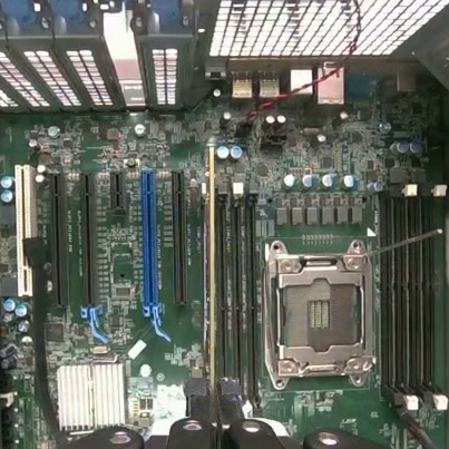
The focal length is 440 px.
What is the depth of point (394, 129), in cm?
30.6
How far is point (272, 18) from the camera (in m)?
0.218
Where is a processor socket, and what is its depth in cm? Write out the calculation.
Position in the image: (316, 320)
Edge pixels: (315, 255), (319, 375)
Apparent span = sqrt((319 - 315)**2 + (375 - 255)**2) = 120 px
Physical span ~ 8.3 cm
Depth = focal length * physical span / apparent span = 440 * 8.3 / 120 = 30.4 cm
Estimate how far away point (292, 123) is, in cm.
30.3
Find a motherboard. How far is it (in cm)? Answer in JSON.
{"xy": [148, 271], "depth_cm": 29.2}
